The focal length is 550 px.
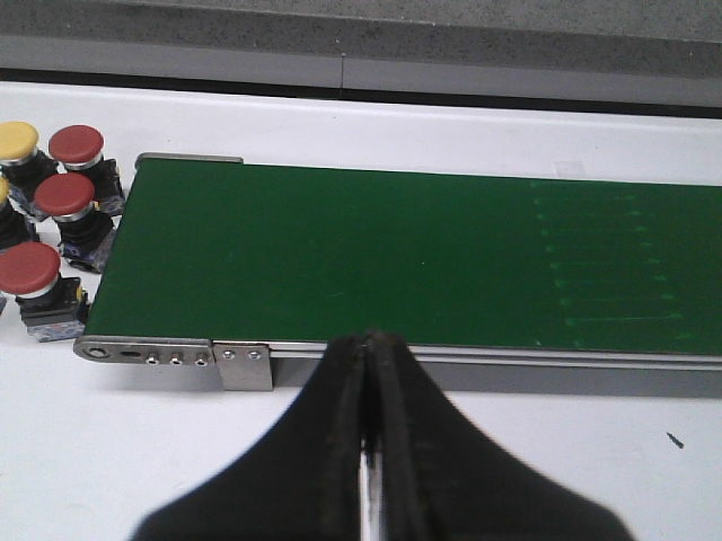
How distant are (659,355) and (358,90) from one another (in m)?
0.38

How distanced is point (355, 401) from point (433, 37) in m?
0.48

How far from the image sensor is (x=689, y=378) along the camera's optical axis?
0.42 meters

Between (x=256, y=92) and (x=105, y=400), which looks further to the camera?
(x=256, y=92)

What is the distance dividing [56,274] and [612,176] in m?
0.48

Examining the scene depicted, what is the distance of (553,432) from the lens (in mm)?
386

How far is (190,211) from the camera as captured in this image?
15.34 inches

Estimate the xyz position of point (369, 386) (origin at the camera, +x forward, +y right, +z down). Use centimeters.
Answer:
(10.4, 0.1, 2.6)

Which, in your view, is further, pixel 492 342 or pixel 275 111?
pixel 275 111

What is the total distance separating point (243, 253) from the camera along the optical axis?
37.2 cm

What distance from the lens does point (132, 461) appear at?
1.162ft

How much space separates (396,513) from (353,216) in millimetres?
334

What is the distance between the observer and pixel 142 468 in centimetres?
35.2

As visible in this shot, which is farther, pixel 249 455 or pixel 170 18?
pixel 170 18

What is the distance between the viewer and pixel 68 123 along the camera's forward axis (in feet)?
1.72

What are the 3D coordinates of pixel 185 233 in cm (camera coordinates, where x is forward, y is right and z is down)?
(37.8, -12.0, -0.8)

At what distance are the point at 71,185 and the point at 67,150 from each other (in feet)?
0.12

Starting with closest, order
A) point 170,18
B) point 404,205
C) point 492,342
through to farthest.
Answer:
1. point 492,342
2. point 404,205
3. point 170,18

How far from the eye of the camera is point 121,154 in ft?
1.66

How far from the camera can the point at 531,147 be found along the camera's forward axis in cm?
55.6

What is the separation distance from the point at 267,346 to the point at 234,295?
4.1 centimetres

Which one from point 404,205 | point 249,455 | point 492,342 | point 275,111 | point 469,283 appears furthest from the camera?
point 275,111

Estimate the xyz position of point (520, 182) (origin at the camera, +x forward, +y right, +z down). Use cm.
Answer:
(43.1, 12.3, -5.0)
